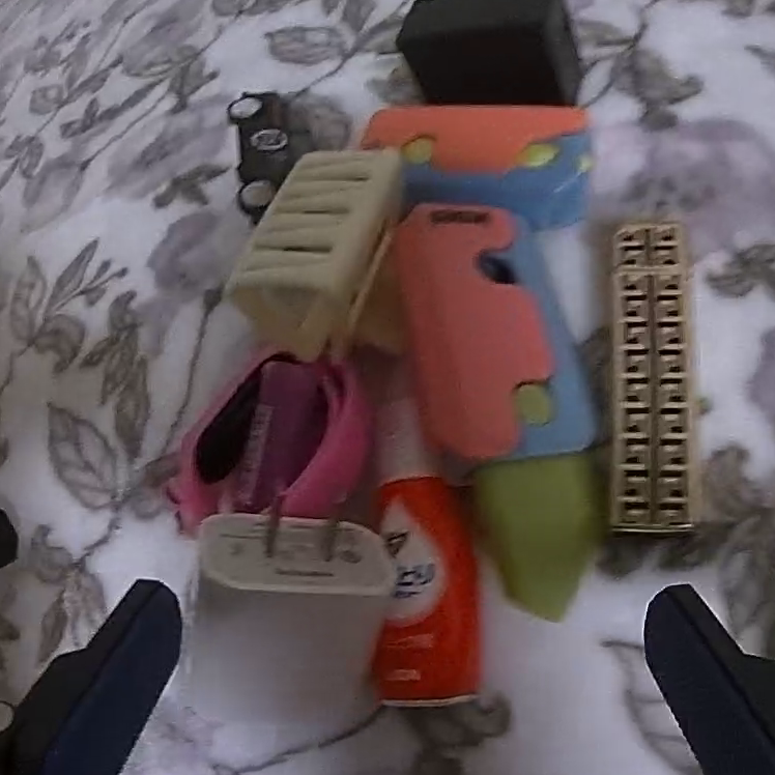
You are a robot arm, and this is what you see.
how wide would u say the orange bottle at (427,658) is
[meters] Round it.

~0.02 m

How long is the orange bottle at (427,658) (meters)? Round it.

~0.06 m

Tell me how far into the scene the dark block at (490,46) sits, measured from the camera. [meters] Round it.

~0.17 m

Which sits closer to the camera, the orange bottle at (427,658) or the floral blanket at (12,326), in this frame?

The orange bottle

